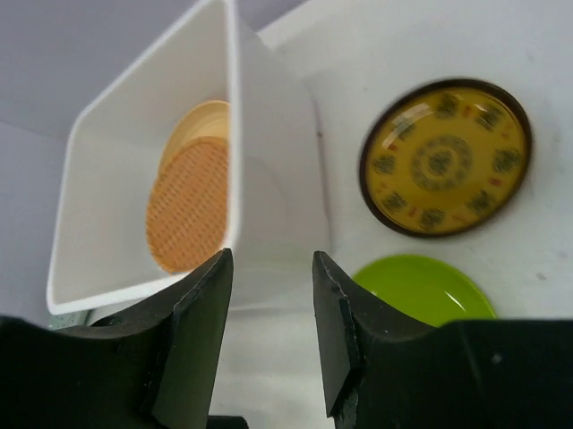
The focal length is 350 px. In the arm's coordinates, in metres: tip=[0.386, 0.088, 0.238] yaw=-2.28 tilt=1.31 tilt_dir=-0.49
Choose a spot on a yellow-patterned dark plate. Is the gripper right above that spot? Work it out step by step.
Yellow-patterned dark plate: at (444, 161)
Going straight down, the gripper lands at: (433, 301)
Error right in the picture ≈ 0.027 m
Error up in the picture ≈ 0.126 m
Picture right, in the arm's axes = (cos(yaw), sin(yaw)) = (cos(-2.28), sin(-2.28)) = (-0.651, -0.759)
Picture up, in the arm's axes = (-sin(yaw), cos(yaw)) = (0.759, -0.651)
Move = error right × picture right + error up × picture up = 0.027 × (-0.651, -0.759) + 0.126 × (0.759, -0.651) = (0.078, -0.103) m
Goal = tip + move = (0.386, 0.088) + (0.078, -0.103) = (0.464, -0.015) m
Distance to move = √(0.078² + (-0.103)²) = 0.129 m
Lined up (within 0.02 m)? 0.129 ≥ 0.02, so no
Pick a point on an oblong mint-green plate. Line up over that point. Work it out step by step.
Oblong mint-green plate: at (423, 286)
Going straight down, the gripper lands at: (433, 301)
Error right in the picture ≈ -0.007 m
Error up in the picture ≈ 0.014 m
Picture right, in the arm's axes = (cos(yaw), sin(yaw)) = (cos(-2.28), sin(-2.28)) = (-0.651, -0.759)
Picture up, in the arm's axes = (-sin(yaw), cos(yaw)) = (0.759, -0.651)
Move = error right × picture right + error up × picture up = -0.007 × (-0.651, -0.759) + 0.014 × (0.759, -0.651) = (0.015, -0.004) m
Goal = tip + move = (0.386, 0.088) + (0.015, -0.004) = (0.401, 0.084) m
Distance to move = √(0.015² + (-0.004)²) = 0.016 m
Lined up before moving (within 0.02 m)? 0.016 < 0.02, so yes
